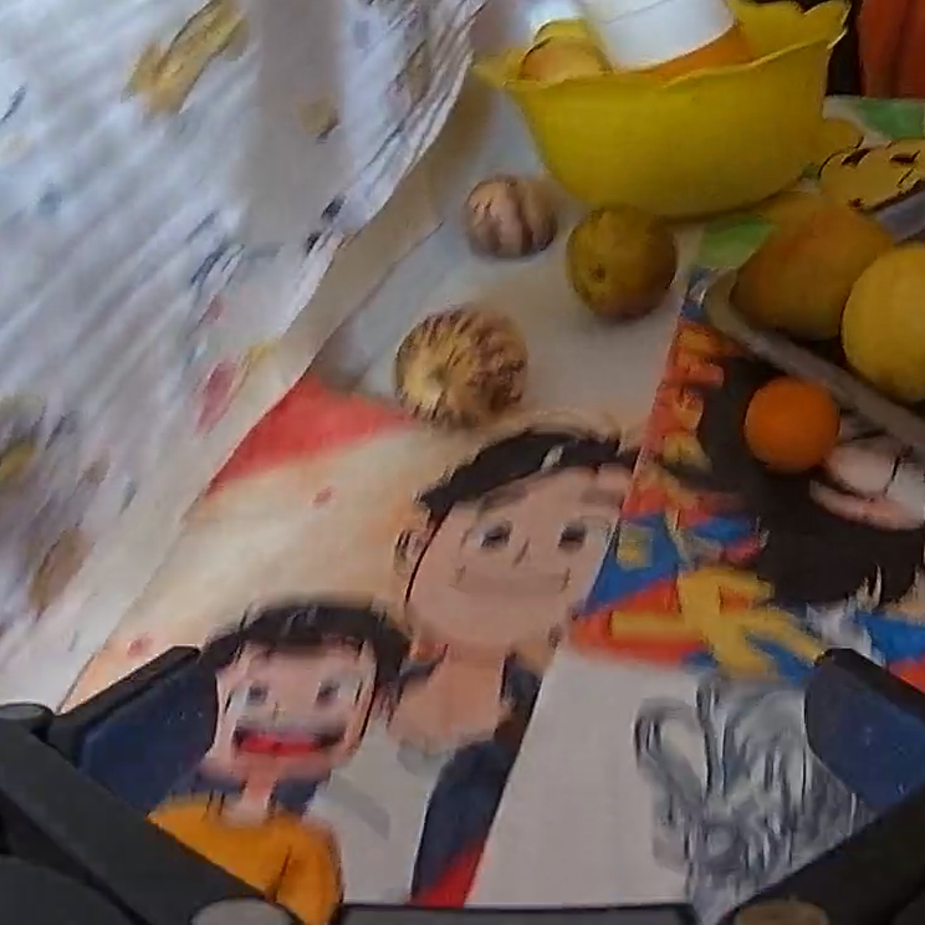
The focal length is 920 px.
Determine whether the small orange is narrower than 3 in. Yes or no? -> Yes
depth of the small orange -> 12.0 in
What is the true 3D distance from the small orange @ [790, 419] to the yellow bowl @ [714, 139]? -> 8.2 in
